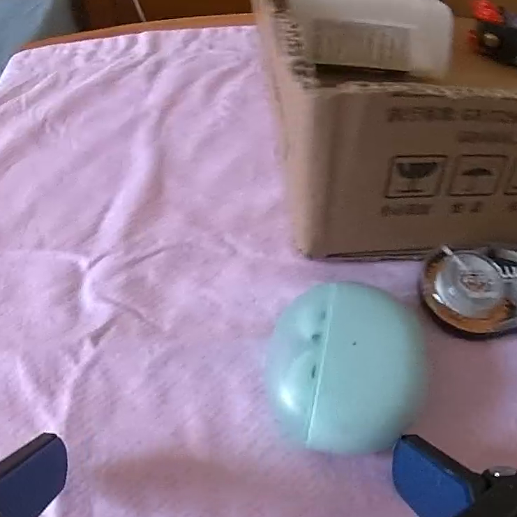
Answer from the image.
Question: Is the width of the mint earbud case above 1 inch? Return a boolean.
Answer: true

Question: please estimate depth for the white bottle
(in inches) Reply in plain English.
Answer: Maybe 8.6 inches.

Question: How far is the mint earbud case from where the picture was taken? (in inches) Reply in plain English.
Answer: That's 5.3 inches.

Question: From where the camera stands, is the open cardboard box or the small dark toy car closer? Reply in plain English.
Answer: The open cardboard box is nearer the lens.

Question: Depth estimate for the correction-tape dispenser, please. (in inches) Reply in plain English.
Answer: Around 6.8 inches.

